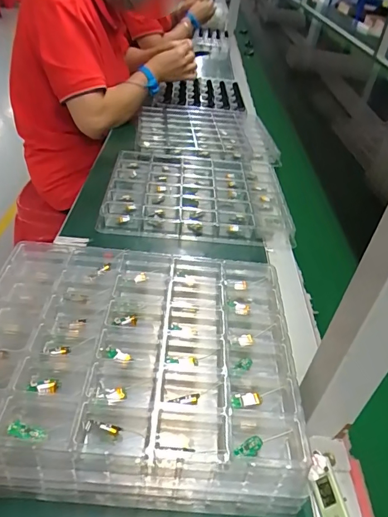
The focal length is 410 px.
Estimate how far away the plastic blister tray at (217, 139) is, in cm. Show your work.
Opposite edges: (136, 130), (276, 145)
True span ≈ 31.4 cm
Apparent span = √((276 - 136)² + (145 - 130)²) = 141 px
Depth = focal length · true span / apparent span = 410 · 31.4 / 141 = 91.3 cm
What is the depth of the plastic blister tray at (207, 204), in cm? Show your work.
Opposite edges: (99, 209), (293, 223)
True span ≈ 33.7 cm
Apparent span = √((293 - 99)² + (223 - 209)²) = 195 px
Depth = focal length · true span / apparent span = 410 · 33.7 / 195 = 70.9 cm
